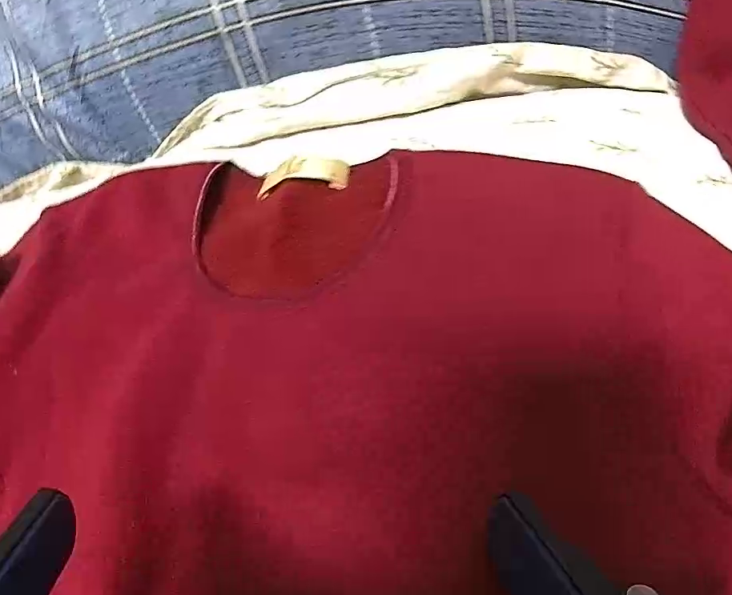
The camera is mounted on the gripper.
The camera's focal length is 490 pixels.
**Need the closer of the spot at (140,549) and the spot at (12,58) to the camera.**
The spot at (140,549), I think.

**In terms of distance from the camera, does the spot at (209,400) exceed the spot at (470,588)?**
Yes.

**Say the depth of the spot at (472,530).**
About 122 mm.

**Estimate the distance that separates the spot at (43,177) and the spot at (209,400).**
The distance is about 252 mm.

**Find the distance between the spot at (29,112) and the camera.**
Somewhere near 267 mm.

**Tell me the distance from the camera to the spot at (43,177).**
Estimated at 292 mm.

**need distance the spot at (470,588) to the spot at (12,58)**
My estimate is 384 mm.

